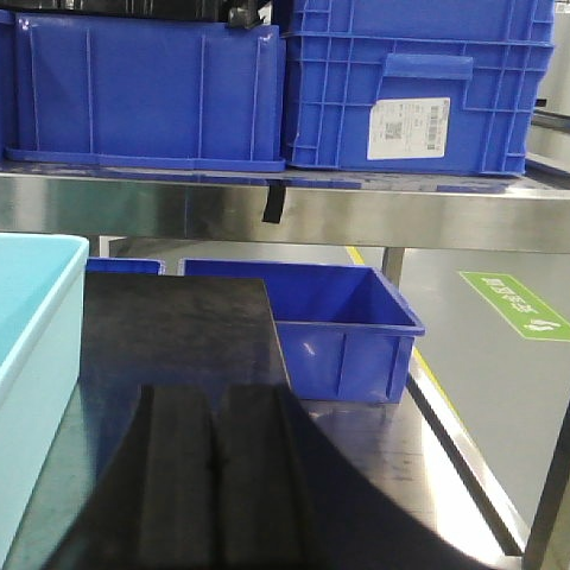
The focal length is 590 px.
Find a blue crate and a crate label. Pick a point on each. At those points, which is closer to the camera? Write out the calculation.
Blue crate: at (348, 331), depth ≈ 114.9 cm
Crate label: at (409, 127), depth ≈ 76.2 cm
Compare the depths: 76.2 < 114.9
Closer to the camera: crate label
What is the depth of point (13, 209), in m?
0.614
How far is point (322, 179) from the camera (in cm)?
68.5
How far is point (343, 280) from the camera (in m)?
1.416
